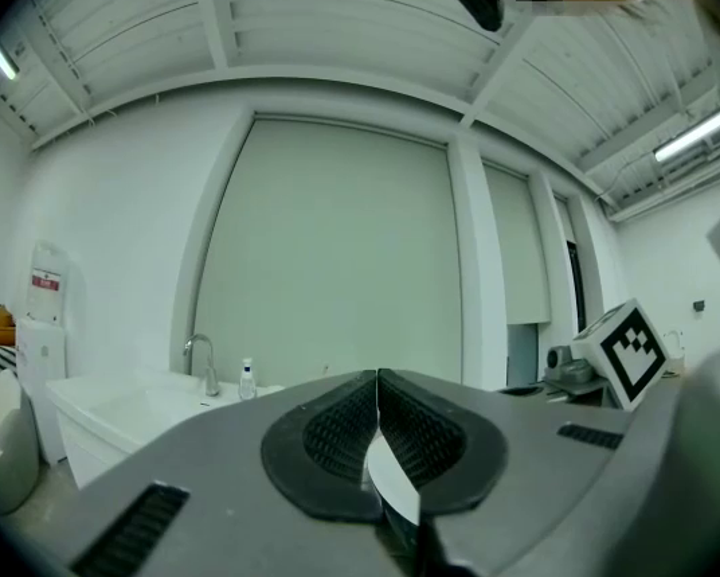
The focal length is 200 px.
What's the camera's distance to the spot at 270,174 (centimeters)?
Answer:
112.5 cm.
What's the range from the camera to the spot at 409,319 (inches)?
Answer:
43.4 in.
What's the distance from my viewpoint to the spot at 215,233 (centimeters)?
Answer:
101.7 cm.
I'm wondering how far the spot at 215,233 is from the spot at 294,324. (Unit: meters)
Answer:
0.700 m.
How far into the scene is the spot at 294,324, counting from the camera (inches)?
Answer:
39.4 in.
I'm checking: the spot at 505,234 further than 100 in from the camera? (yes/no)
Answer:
No.
